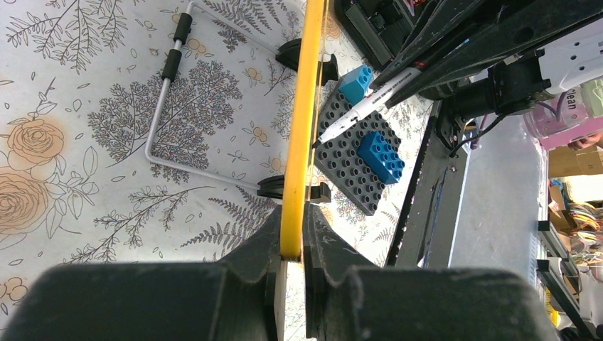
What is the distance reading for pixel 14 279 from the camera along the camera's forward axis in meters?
0.177

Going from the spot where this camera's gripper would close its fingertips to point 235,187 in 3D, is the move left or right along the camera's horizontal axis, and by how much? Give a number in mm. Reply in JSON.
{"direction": "left", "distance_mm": 59}

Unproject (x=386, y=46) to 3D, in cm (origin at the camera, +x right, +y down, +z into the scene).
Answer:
(11.7, -17.8, 42.6)

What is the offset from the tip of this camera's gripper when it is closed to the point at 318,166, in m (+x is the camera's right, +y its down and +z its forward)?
(0.019, -0.026, 0.188)

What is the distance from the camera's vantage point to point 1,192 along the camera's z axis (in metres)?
0.179

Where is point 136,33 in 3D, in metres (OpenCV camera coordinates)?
(-0.132, -0.112, 0.240)

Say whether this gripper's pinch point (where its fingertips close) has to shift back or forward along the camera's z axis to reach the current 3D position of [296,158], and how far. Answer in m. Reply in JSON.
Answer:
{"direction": "back", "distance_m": 0.051}

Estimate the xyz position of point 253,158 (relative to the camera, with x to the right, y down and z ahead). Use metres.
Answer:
(-0.047, -0.014, 0.289)

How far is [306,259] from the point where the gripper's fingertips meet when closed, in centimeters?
6.4

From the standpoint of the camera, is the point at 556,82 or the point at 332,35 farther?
the point at 556,82

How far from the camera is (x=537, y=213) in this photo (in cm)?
80.5

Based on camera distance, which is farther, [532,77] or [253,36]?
[532,77]

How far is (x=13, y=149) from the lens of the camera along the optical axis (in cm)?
18.5

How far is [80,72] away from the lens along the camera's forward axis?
212mm

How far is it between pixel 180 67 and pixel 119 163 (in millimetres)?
96

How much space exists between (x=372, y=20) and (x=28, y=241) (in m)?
0.430

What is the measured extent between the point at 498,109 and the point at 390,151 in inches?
10.16

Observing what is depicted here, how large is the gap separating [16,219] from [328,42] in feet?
1.132

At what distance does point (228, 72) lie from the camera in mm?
286

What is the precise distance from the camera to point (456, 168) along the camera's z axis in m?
0.542

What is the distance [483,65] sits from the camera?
7.18 inches

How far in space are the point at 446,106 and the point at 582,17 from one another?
429mm

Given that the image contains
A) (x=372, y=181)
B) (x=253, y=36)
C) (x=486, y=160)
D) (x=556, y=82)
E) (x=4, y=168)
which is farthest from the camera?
(x=486, y=160)

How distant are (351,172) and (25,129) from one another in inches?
11.30

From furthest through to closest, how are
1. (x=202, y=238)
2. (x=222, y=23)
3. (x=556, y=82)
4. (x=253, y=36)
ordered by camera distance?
(x=556, y=82) > (x=253, y=36) > (x=222, y=23) > (x=202, y=238)

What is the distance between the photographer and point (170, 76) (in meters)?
0.245

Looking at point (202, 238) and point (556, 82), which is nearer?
point (202, 238)
